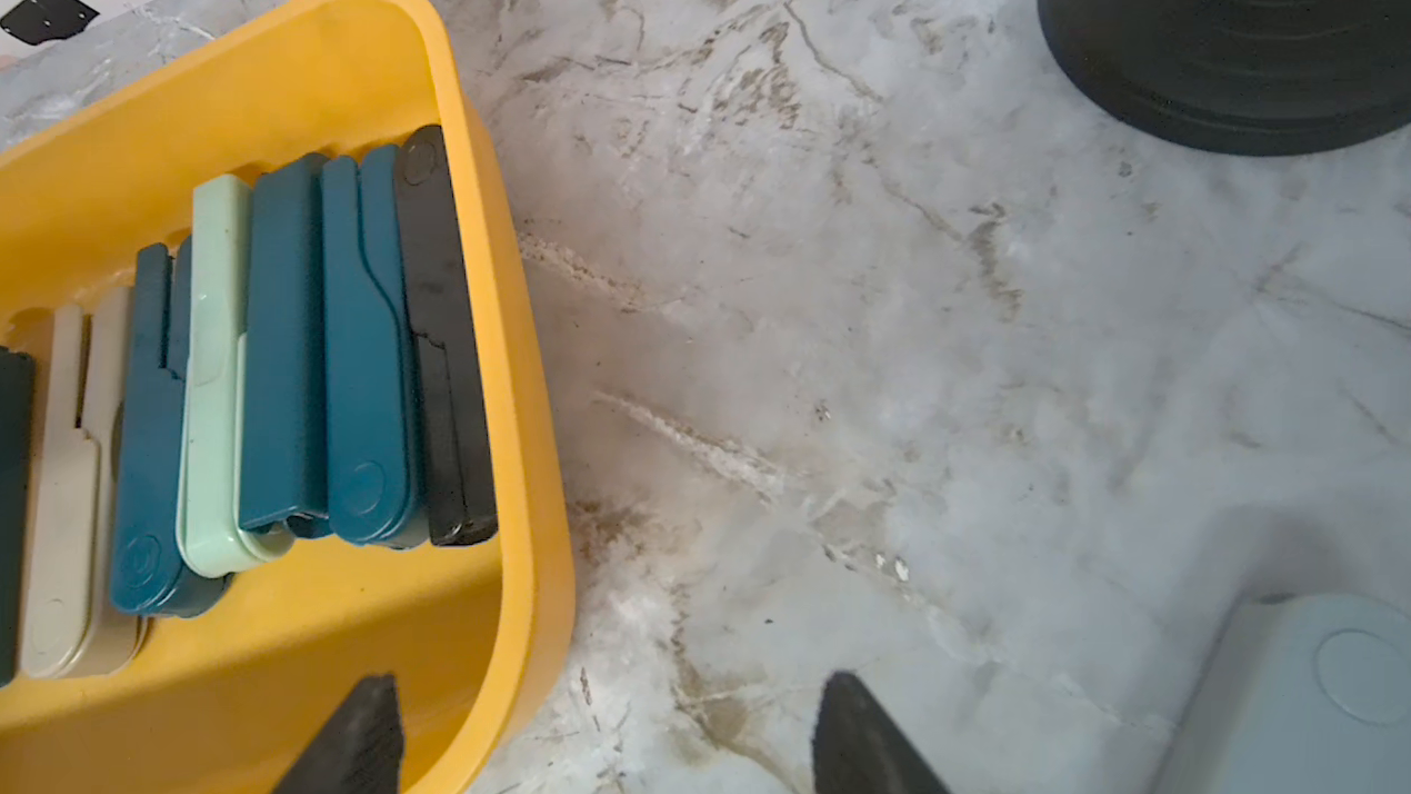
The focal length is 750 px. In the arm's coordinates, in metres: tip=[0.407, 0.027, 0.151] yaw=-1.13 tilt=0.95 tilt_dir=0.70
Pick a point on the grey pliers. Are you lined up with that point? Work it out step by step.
Grey pliers: at (1289, 761)
Going straight down, the gripper lands at: (776, 691)
Offset right in the picture ≈ 0.107 m
Offset up in the picture ≈ -0.011 m
Picture right, in the arm's axes = (cos(yaw), sin(yaw)) = (cos(-1.13), sin(-1.13)) = (0.427, -0.904)
Picture up, in the arm's axes = (-sin(yaw), cos(yaw)) = (0.904, 0.427)
Move = offset right × picture right + offset up × picture up = 0.107 × (0.427, -0.904) + (-0.011) × (0.904, 0.427) = (0.036, -0.101) m
Target = tip + move = (0.407, 0.027) + (0.036, -0.101) = (0.443, -0.074) m
Length of the move = √(0.036² + (-0.101)²) = 0.107 m
Lined up (within 0.02 m)? 0.107 ≥ 0.02, so no
